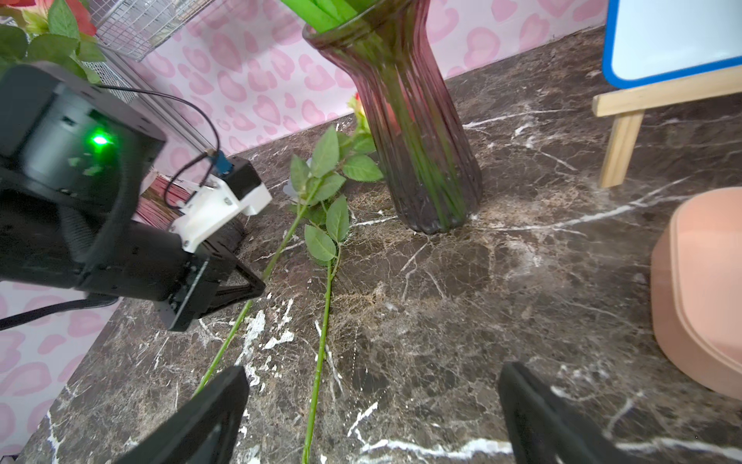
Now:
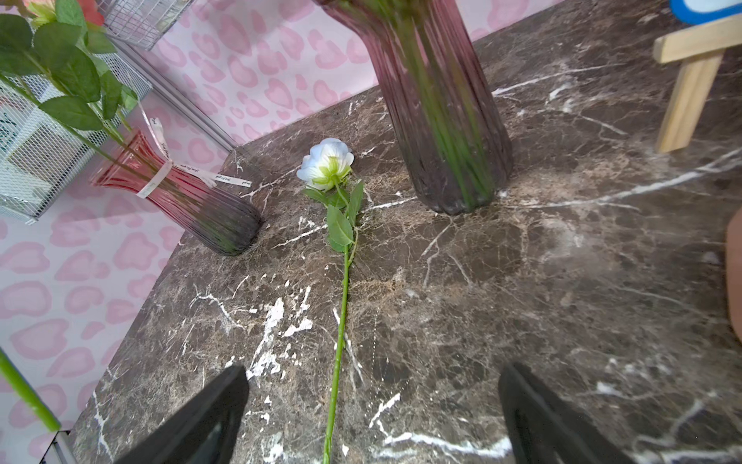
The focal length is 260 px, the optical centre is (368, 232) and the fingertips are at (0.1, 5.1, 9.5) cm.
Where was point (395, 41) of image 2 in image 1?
[381, 83]
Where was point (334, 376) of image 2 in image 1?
[314, 387]
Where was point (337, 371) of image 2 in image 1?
[317, 382]
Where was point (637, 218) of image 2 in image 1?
[584, 243]
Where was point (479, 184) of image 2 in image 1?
[453, 207]
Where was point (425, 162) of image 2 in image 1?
[405, 185]
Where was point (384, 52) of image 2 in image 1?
[371, 90]
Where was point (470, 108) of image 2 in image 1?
[444, 140]
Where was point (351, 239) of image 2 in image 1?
[333, 254]
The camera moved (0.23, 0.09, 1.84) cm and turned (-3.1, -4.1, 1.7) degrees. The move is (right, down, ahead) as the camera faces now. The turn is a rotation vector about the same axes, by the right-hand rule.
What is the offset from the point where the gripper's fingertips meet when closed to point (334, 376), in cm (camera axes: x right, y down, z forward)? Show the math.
Same point in image 1: (314, 387)
Lens distortion: small
With the camera's turn undone = (314, 387) rotated by (3.1, 4.1, -1.7) degrees = (339, 368)
Disparity in y = 368 - 376 = -8 px, too small to triangulate
Depth ≈ 26.3 cm
Right of the camera ≈ -3.4 cm
Down from the camera ≈ 13.6 cm
From the fingertips = (right, down, depth) - fingertips = (-3.4, 13.6, 26.3) - (0.1, 5.1, 9.5) = (-3.5, 8.5, 16.8) cm
Between the fingers? no
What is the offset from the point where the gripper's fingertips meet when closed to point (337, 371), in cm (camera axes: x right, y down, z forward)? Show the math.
Same point in image 1: (317, 382)
Lens distortion: small
With the camera's turn undone = (317, 382) rotated by (3.1, 4.1, -1.7) degrees = (341, 363)
Disparity in y = 363 - 371 = -8 px, too small to triangulate
Depth ≈ 26.5 cm
Right of the camera ≈ -3.2 cm
Down from the camera ≈ 13.2 cm
From the fingertips = (right, down, depth) - fingertips = (-3.2, 13.2, 26.5) - (0.1, 5.1, 9.5) = (-3.3, 8.1, 17.0) cm
Between the fingers? no
